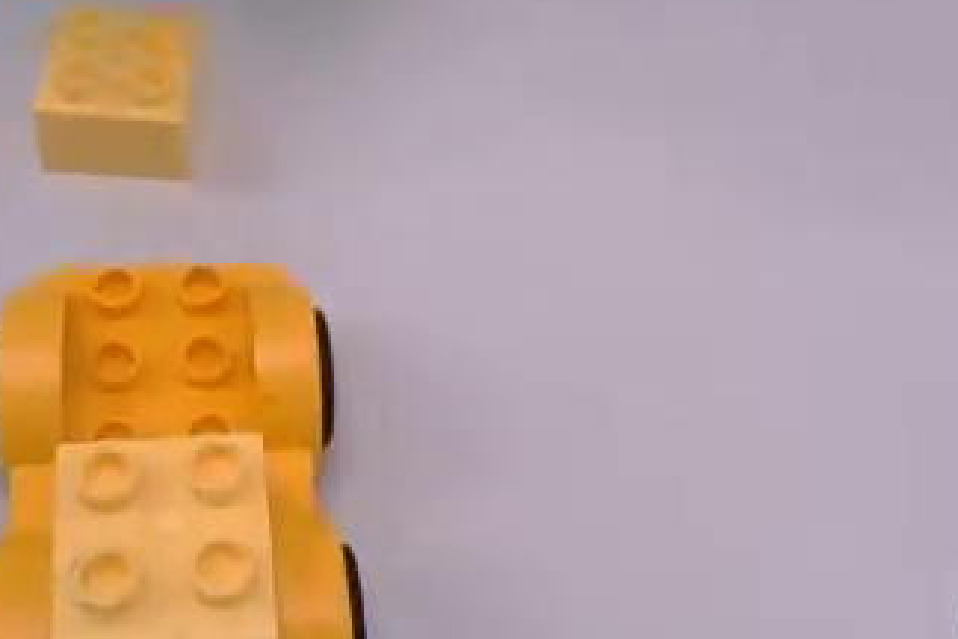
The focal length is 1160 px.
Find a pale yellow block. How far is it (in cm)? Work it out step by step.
Position in the image: (167, 628)
Edges: (54, 630), (275, 612)
Apparent size = √((275 − 54)² + (630 − 612)²) = 222 px
True size ≈ 3.1 cm
Depth = focal length × true size ÷ apparent size = 1160 × 3.1 ÷ 222 = 16.2 cm
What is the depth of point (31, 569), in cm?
17.1
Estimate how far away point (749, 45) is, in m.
0.314
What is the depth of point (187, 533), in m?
0.170
